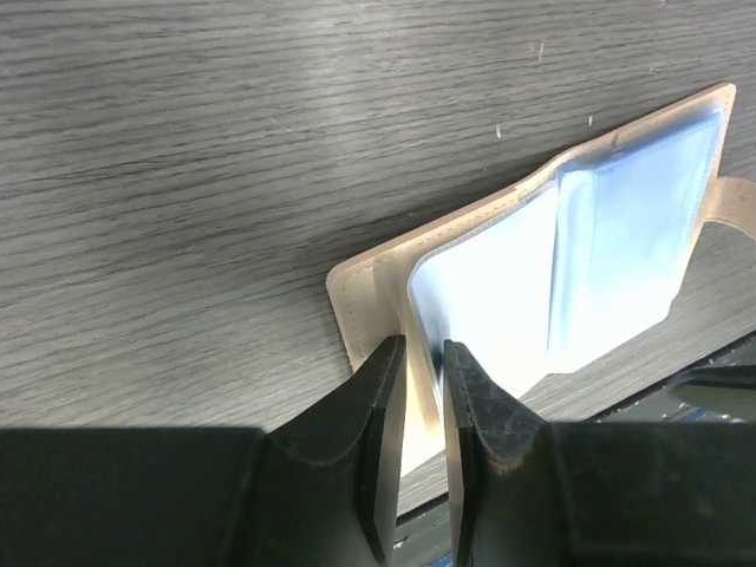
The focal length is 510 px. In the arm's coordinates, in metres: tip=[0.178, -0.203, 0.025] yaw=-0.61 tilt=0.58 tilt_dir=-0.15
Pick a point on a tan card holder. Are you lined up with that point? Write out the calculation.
Tan card holder: at (366, 280)
Going straight down, the gripper lands at: (412, 338)
Error right in the image ≈ -0.011 m
Error up in the image ≈ 0.021 m
Image right, in the arm's axes = (cos(yaw), sin(yaw)) = (cos(-0.61), sin(-0.61)) = (0.820, -0.573)
Image up, in the arm's axes = (-sin(yaw), cos(yaw)) = (0.573, 0.820)
Move = error right * image right + error up * image up = -0.011 * (0.820, -0.573) + 0.021 * (0.573, 0.820) = (0.003, 0.024) m
Target = tip + move = (0.178, -0.203) + (0.003, 0.024) = (0.181, -0.179) m
Length of the move = sqrt(0.003^2 + 0.024^2) = 0.024 m
Lined up (within 0.02 m)? 0.024 >= 0.02, so no
